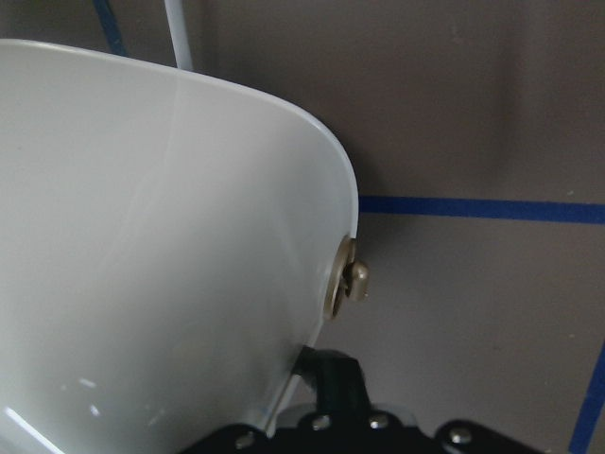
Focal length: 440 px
**Question:** Can you tell how far the toaster seen at 143,237 is from the camera, in inches?
**Answer:** 4.7 inches

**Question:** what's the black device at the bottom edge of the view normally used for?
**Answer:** It's used for gripping and holding objects.

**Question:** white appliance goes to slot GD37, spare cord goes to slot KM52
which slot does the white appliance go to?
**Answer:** The white appliance goes to slot GD37.

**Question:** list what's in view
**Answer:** A glossy white rounded object with a beige knob, a white cord, blue lines on a grey-brown surface, and part of a black gripper.

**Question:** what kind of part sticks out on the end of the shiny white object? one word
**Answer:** Knob

**Question:** Estimate depth: the spot at pixel 321,305. I need it in inches.
**Answer:** 6.5 inches

**Question:** please estimate depth for the spot at pixel 530,261
I need it in inches.
**Answer:** 8.1 inches

